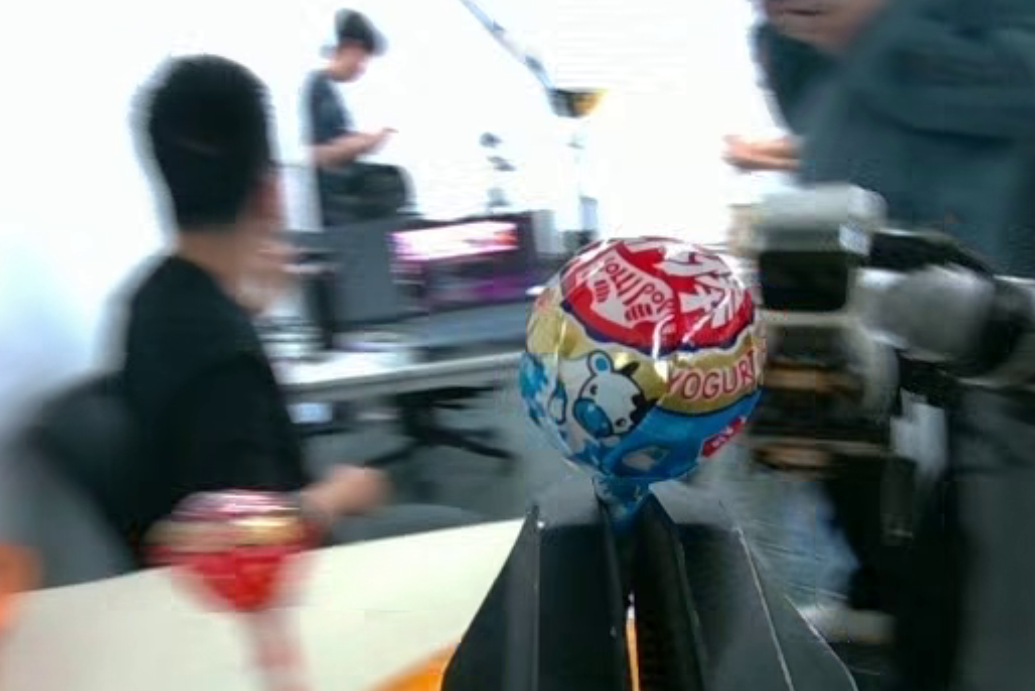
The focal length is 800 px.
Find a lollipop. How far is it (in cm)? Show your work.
Position in the image: (643, 355)
Opposite edges: (547, 440), (738, 272)
Size in pixels = √((738 - 547)² + (440 - 272)²) = 254 px
True size ≈ 2.6 cm
Distance = focal length · true size / size in pixels = 800 · 2.6 / 254 = 8.2 cm
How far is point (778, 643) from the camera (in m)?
0.066
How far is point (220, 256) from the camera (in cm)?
101.2
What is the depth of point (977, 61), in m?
0.890
